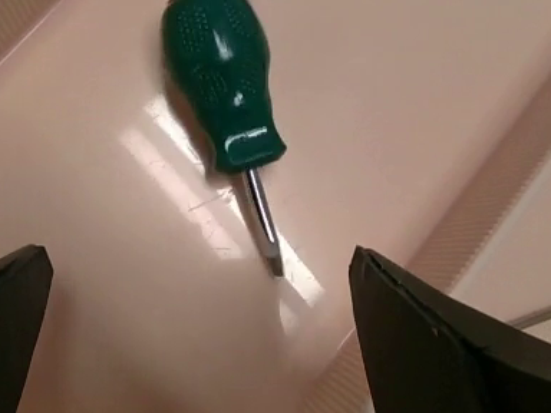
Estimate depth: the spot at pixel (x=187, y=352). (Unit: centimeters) 18.9
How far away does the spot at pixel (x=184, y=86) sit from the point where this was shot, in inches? 7.0
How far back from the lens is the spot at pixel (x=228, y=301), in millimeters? 193
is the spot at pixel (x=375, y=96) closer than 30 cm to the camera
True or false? true
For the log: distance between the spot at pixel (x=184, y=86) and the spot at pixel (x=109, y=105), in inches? 1.2
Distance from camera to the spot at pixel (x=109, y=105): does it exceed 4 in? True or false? true
